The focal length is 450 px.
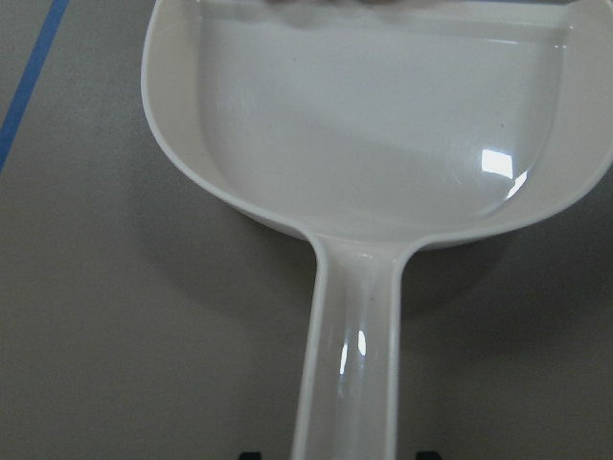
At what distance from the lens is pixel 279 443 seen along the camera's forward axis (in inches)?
8.30

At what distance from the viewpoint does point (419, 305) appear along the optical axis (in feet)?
0.730

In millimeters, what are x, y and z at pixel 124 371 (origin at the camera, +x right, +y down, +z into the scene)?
(-91, 69, 222)

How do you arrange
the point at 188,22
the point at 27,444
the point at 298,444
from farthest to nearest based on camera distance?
the point at 188,22, the point at 27,444, the point at 298,444

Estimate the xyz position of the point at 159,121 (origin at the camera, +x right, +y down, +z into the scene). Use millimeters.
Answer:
(-71, -54, 215)

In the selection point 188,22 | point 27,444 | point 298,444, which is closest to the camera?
point 298,444

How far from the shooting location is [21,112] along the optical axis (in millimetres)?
260

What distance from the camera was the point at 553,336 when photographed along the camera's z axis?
8.51 inches

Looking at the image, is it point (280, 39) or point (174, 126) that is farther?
point (280, 39)

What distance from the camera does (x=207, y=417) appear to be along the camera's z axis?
215mm

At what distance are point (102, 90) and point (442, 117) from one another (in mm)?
197

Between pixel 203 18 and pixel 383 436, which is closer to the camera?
pixel 383 436

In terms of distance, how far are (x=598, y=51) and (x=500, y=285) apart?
0.443 feet

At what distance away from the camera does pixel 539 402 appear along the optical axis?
0.209m

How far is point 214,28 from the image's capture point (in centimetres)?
26.8

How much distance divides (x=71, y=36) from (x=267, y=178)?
15.6cm

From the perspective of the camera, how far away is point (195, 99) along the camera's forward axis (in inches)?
10.00

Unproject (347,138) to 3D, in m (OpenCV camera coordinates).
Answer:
(0.022, -0.052, 0.246)

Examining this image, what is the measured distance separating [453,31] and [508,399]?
0.662 ft

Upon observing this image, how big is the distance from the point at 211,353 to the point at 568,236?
7.50 inches

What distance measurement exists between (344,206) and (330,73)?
8.1 cm

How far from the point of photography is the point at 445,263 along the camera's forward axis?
22.7 cm
